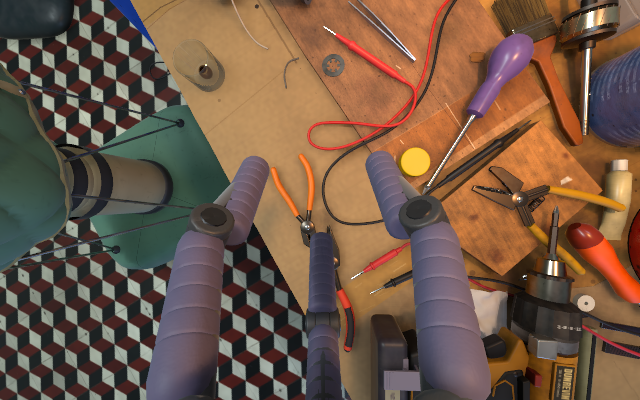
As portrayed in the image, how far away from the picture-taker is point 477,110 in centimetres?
27.4

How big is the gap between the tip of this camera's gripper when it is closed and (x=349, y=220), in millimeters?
186

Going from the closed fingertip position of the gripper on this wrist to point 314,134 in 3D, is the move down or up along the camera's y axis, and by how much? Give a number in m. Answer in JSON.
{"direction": "up", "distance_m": 0.083}

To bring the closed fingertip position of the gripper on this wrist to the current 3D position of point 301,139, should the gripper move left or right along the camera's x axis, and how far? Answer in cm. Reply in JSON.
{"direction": "left", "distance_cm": 2.2}

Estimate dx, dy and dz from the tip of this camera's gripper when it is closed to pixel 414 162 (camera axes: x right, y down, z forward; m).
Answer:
(0.107, -0.045, 0.157)

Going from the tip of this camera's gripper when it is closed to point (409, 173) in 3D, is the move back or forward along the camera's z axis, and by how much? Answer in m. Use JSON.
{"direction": "forward", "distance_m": 0.157}

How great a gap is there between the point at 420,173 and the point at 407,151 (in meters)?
0.029

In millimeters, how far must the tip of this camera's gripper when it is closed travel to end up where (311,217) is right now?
186

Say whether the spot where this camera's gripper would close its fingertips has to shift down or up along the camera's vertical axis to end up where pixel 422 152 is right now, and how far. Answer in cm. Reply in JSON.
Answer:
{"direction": "up", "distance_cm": 5.6}

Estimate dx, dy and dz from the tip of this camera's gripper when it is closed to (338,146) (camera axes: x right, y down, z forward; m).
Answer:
(0.023, -0.068, 0.182)

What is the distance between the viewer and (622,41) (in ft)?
0.937

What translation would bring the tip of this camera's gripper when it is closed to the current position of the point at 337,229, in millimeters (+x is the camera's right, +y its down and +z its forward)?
(22, 33, 182)

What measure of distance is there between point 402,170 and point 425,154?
0.030 metres

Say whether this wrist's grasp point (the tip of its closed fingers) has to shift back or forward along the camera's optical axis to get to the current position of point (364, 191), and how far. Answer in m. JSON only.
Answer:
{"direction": "forward", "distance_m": 0.179}

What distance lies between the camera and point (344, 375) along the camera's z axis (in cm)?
31.2

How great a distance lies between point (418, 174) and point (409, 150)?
0.029 meters

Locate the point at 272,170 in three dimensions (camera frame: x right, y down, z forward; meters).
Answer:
(-0.058, -0.036, 0.310)

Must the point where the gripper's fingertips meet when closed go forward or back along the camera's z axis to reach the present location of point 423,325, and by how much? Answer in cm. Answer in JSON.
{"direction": "back", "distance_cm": 7.0}

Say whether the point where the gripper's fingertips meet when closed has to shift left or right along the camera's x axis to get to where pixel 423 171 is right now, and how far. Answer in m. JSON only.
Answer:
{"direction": "right", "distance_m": 0.117}

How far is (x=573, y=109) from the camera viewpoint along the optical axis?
0.282 metres
